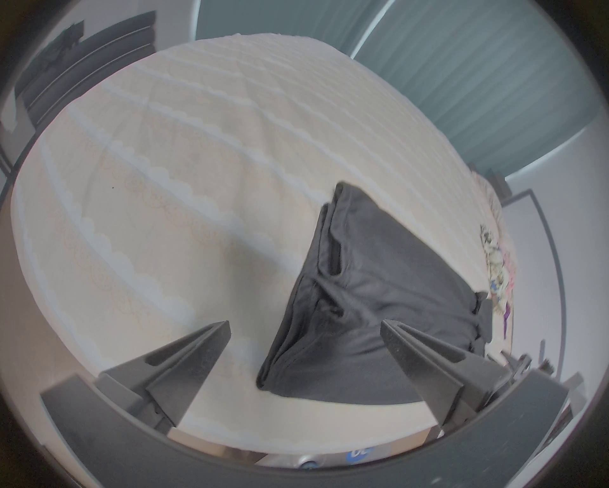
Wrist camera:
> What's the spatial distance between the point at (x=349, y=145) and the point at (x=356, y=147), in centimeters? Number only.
1.7
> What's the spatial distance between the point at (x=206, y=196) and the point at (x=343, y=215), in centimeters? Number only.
13.6
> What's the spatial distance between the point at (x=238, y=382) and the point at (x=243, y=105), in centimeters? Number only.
30.4
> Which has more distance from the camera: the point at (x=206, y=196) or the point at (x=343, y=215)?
point at (x=343, y=215)
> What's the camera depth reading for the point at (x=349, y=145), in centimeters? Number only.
22.9
